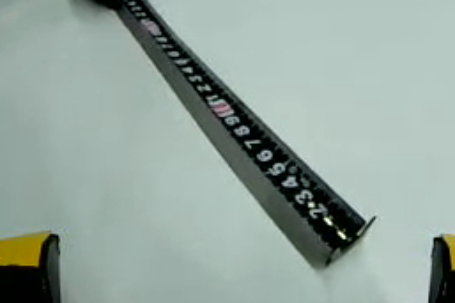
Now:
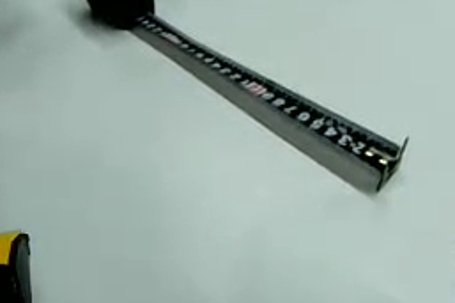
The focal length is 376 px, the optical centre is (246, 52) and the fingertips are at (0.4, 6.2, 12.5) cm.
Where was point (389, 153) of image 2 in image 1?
[351, 226]
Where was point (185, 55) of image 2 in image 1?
[160, 51]
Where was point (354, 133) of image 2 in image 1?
[317, 191]
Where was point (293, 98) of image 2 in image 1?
[259, 128]
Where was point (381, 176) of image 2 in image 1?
[332, 253]
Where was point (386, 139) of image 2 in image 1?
[352, 208]
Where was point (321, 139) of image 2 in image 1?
[276, 190]
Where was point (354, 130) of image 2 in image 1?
[318, 186]
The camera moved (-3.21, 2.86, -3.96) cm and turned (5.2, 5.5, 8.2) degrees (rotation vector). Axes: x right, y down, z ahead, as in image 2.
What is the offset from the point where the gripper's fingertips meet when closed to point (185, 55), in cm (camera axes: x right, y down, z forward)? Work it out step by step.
Same point in image 1: (160, 51)
Lens distortion: small
Without the rotation = (160, 51) rotated by (-5.2, -5.5, -8.2) degrees = (124, 101)
Parallax in x = 124 − 185 = -61 px
Pixels from centre = 124 − 246 = -122 px
Depth = (focal length × move right − pixels from centre × move ahead) ÷ parallax = (376 × (-3.21) − (-122) × (-3.96)) ÷ (-61) = (-1206.96 − 483.12) ÷ (-61) = -1690.08 ÷ (-61) = 27.7 cm
Right of the camera = (x − centre x) × depth ÷ focal length = (185 − 246) × 27.7 ÷ 376 = -4.5 cm
Down from the camera = (y − centre y) × depth ÷ focal length = (55 − 52) × 27.7 ÷ 376 = 0.2 cm
Offset = (right, down, depth) − fingertips = (-4.5, 0.2, 27.7) − (0.4, 6.2, 12.5) = (-4.9, -6.0, 15.2) cm
Between the fingers? no
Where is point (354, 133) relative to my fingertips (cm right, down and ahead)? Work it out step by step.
Same point in image 1: (317, 191)
Lens distortion: noticeable, but triangulation still works here
Without the rotation = (317, 191) rotated by (-5.2, -5.5, -8.2) degrees = (304, 219)
Parallax in y = 219 − 133 = 86 px
Pixels from centre = 219 − 52 = 167 px
Depth = (focal length × move down − pixels from centre × move ahead) ÷ parallax = (376 × 2.86 − 167 × (-3.96)) ÷ 86 = (1075.36 − (-661.32)) ÷ 86 = 1736.68 ÷ 86 = 20.2 cm
Right of the camera ≈ 6.1 cm
Down from the camera ≈ 4.6 cm
Offset = (right, down, depth) − fingertips = (6.1, 4.6, 20.2) − (0.4, 6.2, 12.5) = (5.7, -1.6, 7.7) cm
Between the fingers? no
